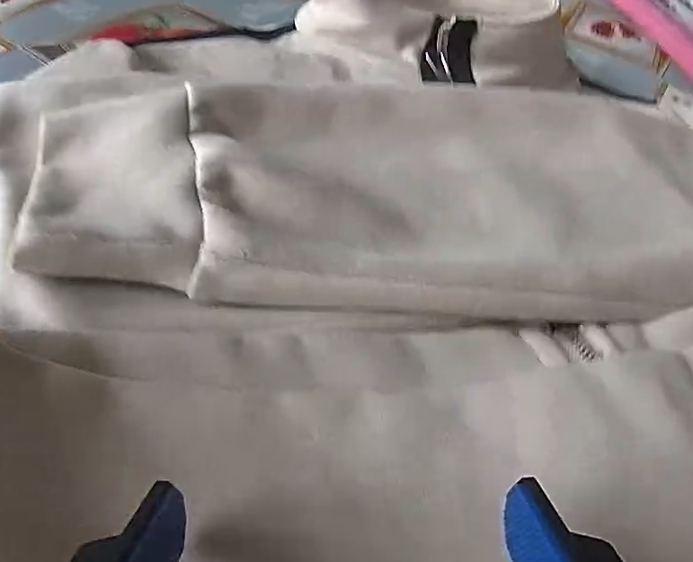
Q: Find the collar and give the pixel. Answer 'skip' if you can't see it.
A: (432, 21)
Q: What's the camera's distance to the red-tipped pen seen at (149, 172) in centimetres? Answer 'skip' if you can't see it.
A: skip
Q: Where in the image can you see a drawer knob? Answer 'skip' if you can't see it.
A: skip
